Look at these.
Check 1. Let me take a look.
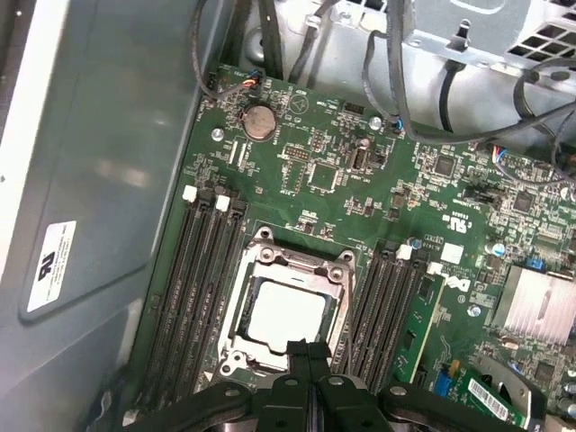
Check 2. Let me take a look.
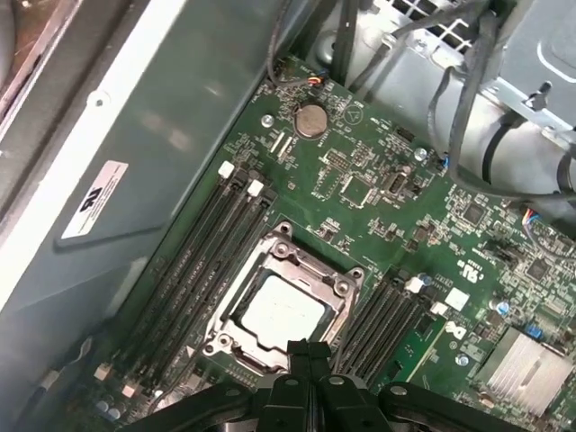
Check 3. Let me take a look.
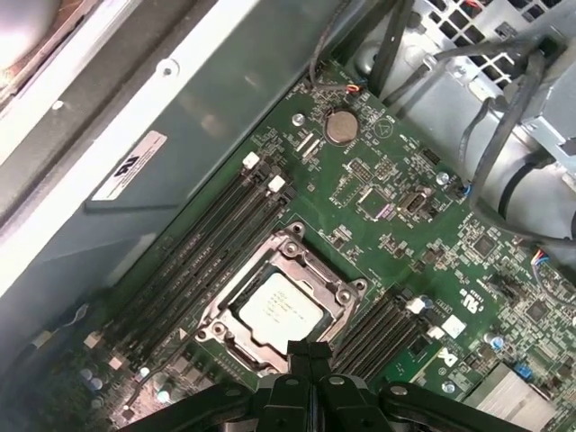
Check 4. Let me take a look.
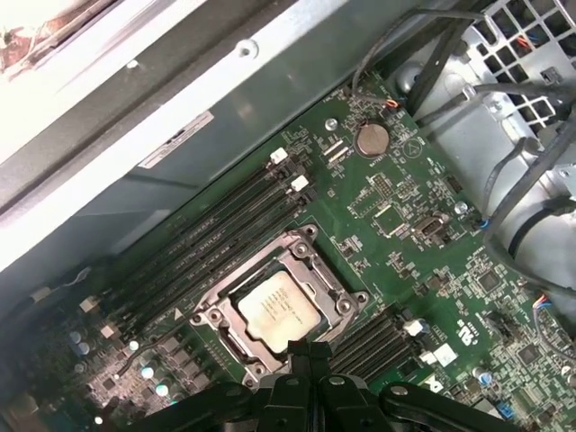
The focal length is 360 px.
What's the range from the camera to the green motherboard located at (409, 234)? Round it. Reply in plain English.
Somewhere near 0.24 metres.
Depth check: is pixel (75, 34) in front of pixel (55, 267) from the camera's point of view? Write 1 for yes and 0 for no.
0
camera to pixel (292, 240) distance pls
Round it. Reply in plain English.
Pixel (292, 240) sits about 0.23 metres away.
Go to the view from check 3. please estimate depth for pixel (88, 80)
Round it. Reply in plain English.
It's about 0.08 metres away.
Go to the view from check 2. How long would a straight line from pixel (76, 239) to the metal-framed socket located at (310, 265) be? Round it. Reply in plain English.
0.14 metres
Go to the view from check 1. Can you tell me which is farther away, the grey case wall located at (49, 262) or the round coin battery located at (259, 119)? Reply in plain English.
The round coin battery, I'd say.
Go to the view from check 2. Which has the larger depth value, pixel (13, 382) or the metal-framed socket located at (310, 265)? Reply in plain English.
I think the metal-framed socket located at (310, 265).
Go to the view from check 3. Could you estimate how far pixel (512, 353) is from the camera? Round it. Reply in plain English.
0.24 metres or so.
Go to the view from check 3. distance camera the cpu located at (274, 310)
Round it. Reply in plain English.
0.23 metres from the camera.
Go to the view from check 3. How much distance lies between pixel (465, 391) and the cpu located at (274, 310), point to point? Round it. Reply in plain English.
roughly 0.15 metres
